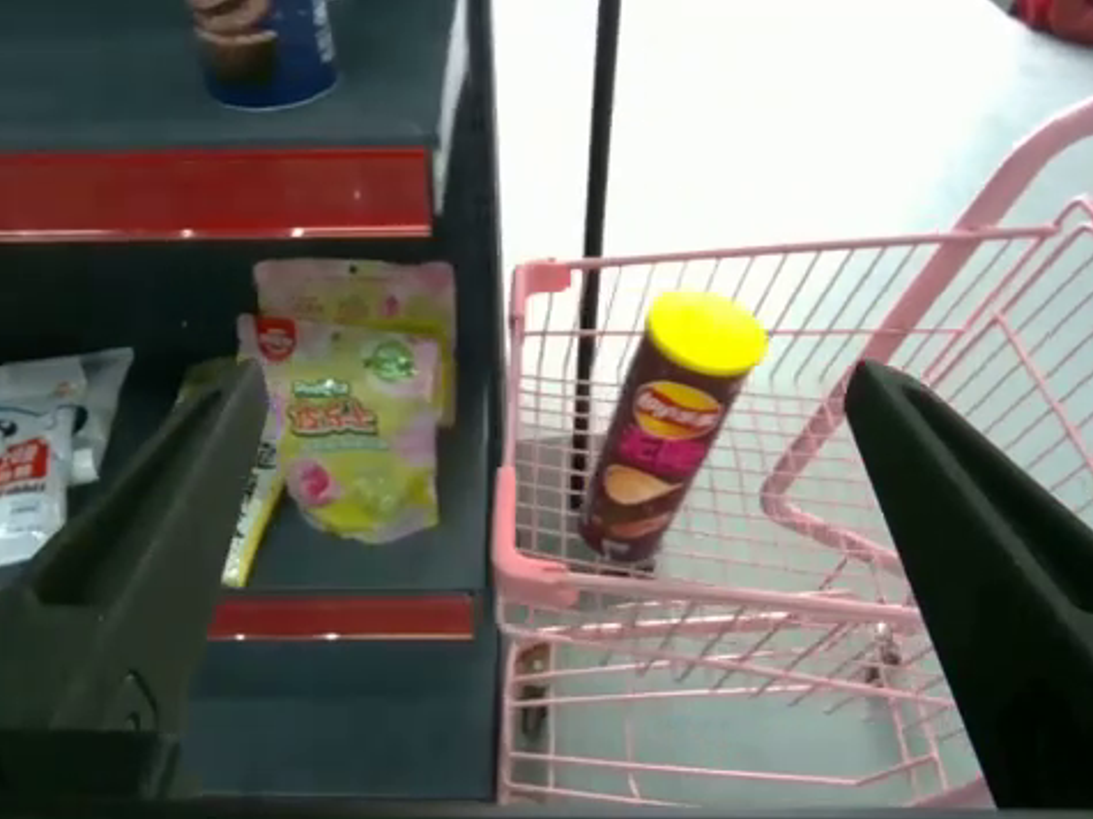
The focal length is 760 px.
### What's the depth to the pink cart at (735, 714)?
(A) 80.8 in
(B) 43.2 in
(B) 43.2 in

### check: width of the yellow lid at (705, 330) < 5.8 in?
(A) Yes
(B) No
(A) Yes

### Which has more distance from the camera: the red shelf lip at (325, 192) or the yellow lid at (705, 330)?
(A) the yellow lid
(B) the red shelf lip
(A) the yellow lid

